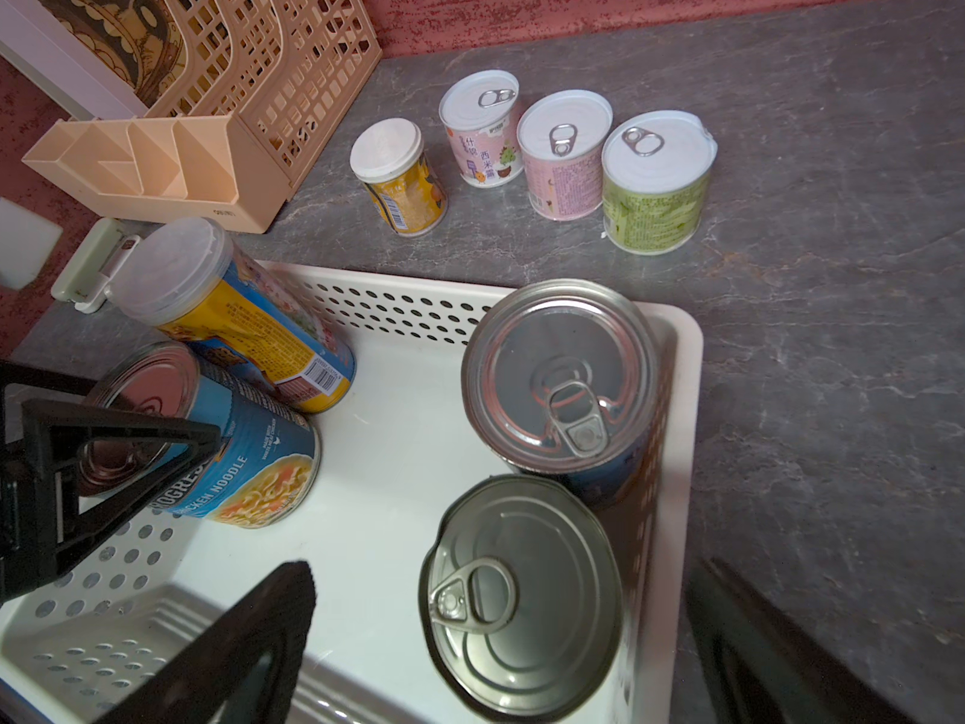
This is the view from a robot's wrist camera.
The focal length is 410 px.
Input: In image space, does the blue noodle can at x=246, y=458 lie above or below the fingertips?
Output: above
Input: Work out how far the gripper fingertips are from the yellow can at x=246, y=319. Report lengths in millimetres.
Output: 223mm
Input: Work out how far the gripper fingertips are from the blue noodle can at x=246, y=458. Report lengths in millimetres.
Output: 209mm
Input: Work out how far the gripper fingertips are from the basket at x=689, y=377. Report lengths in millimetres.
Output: 135mm
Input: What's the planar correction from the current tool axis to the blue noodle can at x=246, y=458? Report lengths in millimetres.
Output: left by 149mm, down by 72mm
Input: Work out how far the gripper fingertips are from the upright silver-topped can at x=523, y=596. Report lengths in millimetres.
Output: 59mm
